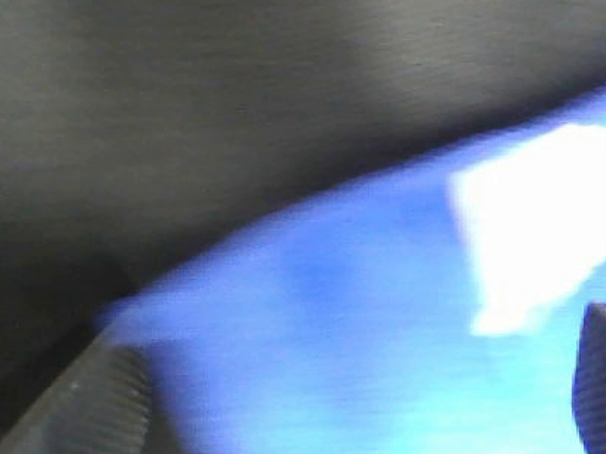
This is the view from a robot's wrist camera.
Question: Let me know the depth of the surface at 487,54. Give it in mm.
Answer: The camera is 128 millimeters from the surface at 487,54.

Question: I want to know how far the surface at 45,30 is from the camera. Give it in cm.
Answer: That's 11.2 centimeters.

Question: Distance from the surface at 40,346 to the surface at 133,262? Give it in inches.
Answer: Roughly 0.8 inches in a straight line.

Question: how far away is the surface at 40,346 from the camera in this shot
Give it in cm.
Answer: The camera is 12.5 centimeters from the surface at 40,346.

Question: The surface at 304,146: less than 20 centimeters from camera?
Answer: Yes

